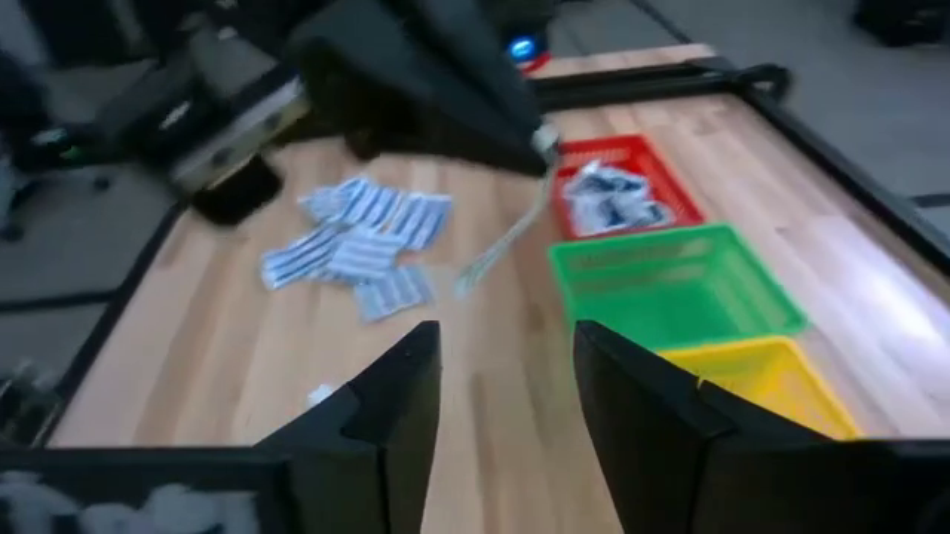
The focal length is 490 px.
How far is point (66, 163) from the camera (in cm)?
67.3
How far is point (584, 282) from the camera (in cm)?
40.5
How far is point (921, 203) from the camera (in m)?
1.691
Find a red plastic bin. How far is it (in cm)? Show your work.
Position in the image: (625, 150)
Edges: (553, 194), (673, 177)
Apparent span = sqrt((673 - 553)^2 + (194 - 177)^2) = 121 px
Physical span ≈ 11.3 cm
Distance from the camera = focal length * physical span / apparent span = 490 * 11.3 / 121 = 45.8 cm
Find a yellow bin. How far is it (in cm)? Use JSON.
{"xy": [760, 368], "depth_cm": 31.4}
